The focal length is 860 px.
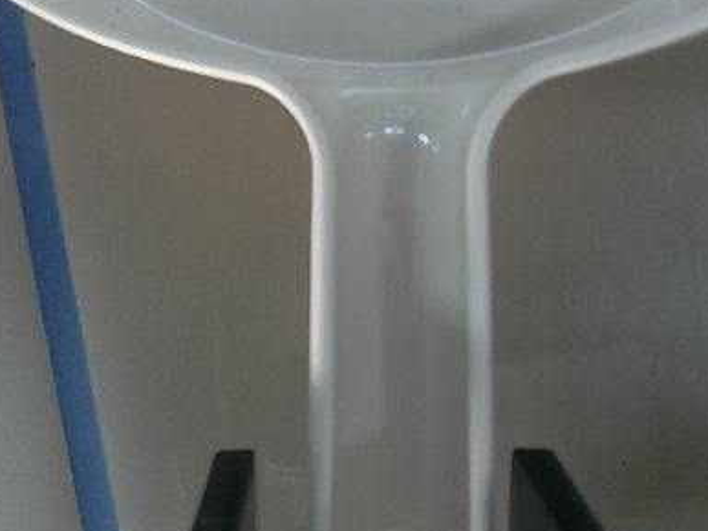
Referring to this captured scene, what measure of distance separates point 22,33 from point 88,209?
0.05 metres

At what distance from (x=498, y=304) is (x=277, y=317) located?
56 millimetres

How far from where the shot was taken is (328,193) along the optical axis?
0.17 meters

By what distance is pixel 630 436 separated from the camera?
0.21m

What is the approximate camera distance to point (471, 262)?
168mm

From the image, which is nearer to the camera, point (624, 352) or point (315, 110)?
point (315, 110)

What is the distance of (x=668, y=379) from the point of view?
21.3 cm

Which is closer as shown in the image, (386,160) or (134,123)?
(386,160)

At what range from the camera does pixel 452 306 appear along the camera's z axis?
0.550 feet

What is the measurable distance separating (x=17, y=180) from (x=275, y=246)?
0.07 m

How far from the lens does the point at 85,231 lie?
0.22 metres

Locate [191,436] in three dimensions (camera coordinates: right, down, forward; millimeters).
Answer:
(-42, 44, 219)

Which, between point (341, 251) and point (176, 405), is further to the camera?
point (176, 405)

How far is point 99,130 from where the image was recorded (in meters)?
0.22

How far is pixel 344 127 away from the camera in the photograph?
17.1 centimetres

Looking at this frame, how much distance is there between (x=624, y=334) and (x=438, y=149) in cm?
7.7

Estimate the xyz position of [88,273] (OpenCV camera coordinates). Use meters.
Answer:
(-0.069, 0.002, 0.220)

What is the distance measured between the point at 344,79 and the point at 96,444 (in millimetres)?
117

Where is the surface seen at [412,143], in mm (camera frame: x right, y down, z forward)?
(12, -24, 171)

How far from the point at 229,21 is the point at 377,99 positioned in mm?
50

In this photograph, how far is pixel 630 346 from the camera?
8.39 inches
